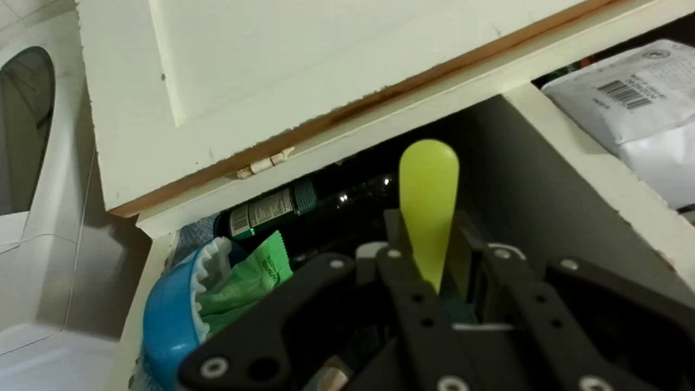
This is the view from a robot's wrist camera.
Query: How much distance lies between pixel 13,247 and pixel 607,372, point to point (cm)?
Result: 43.8 cm
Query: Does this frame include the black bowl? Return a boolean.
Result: False
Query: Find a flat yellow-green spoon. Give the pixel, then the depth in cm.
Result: 429,174, 15.5 cm
